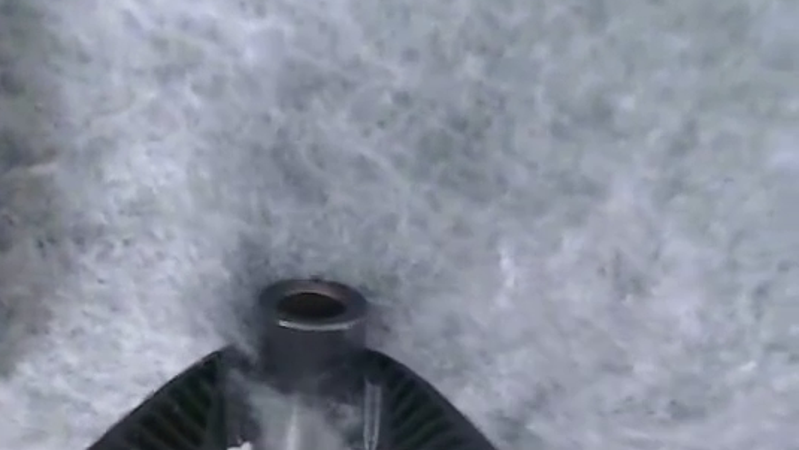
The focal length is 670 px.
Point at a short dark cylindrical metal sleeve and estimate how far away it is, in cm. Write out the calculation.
Pixel: (312, 319)
Edges: (264, 388), (355, 394)
Size in pixels = sqrt((355 - 264)**2 + (394 - 388)**2) = 91 px
Real size ~ 1.5 cm
Depth = focal length * real size / size in pixels = 670 * 1.5 / 91 = 11.0 cm
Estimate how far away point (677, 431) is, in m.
0.12
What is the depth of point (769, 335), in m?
0.11
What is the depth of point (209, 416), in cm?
10.3
